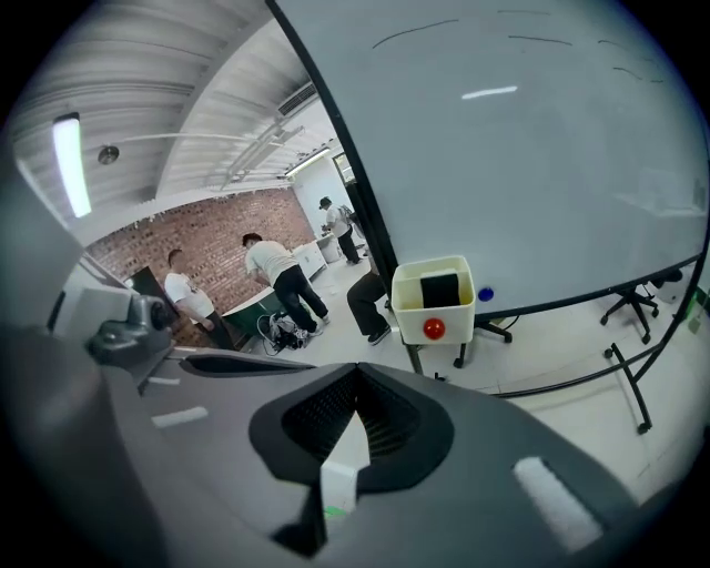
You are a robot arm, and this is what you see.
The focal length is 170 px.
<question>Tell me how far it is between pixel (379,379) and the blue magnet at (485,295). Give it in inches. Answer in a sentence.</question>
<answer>The segment joining pixel (379,379) and the blue magnet at (485,295) has a length of 12.2 inches.</answer>
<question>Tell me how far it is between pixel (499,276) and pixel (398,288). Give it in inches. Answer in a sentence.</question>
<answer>The segment joining pixel (499,276) and pixel (398,288) has a length of 7.7 inches.</answer>
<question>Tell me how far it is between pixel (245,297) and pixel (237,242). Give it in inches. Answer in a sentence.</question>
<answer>The segment joining pixel (245,297) and pixel (237,242) has a length of 50.3 inches.</answer>
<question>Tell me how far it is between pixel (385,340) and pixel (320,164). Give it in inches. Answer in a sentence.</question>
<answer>The segment joining pixel (385,340) and pixel (320,164) has a length of 166.8 inches.</answer>
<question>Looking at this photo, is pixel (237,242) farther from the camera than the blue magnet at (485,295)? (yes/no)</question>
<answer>yes</answer>
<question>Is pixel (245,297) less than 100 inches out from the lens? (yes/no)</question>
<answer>no</answer>
